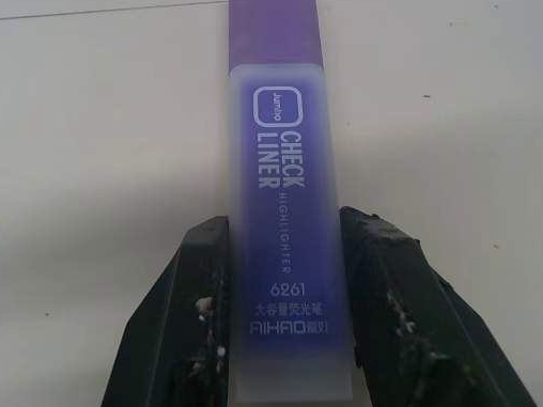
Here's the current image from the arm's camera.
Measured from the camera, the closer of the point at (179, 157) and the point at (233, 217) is the point at (233, 217).
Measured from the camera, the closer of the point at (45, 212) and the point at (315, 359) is the point at (315, 359).
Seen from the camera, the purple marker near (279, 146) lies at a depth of 3.8 inches.
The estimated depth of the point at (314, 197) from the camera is 3.6 inches.
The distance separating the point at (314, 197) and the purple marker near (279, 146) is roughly 0.6 inches.
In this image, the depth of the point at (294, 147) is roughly 3.8 inches.
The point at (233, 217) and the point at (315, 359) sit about 1.3 inches from each other.
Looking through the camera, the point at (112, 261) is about 4.2 inches away.
